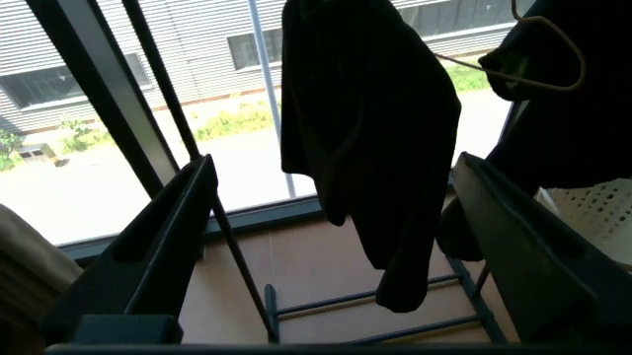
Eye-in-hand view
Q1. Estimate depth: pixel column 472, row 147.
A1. 1.70 metres

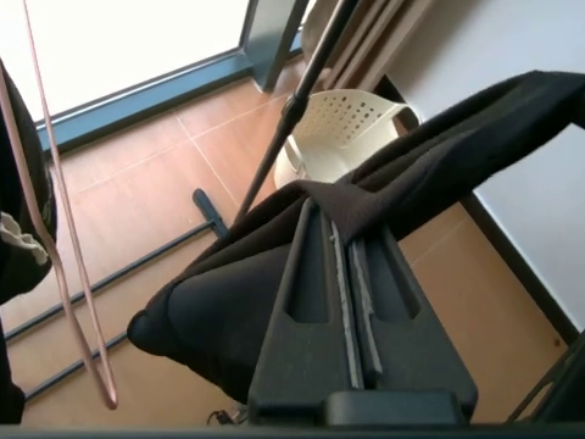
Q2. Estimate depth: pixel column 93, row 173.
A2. 1.25 metres

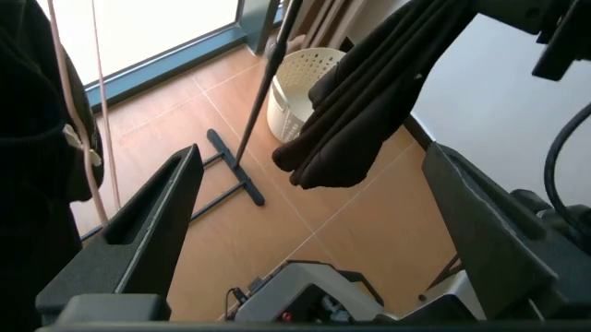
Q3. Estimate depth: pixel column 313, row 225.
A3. 1.35 metres

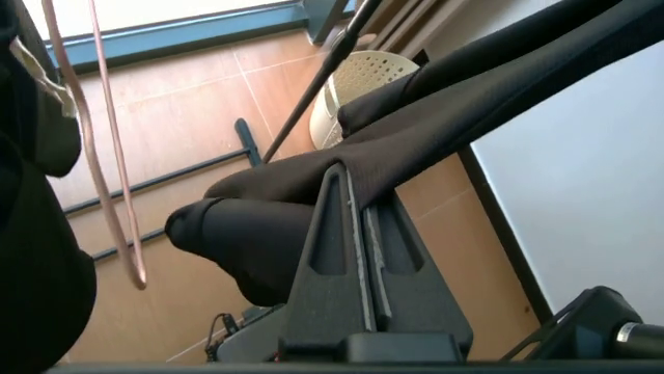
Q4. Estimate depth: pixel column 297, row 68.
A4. 1.39 metres

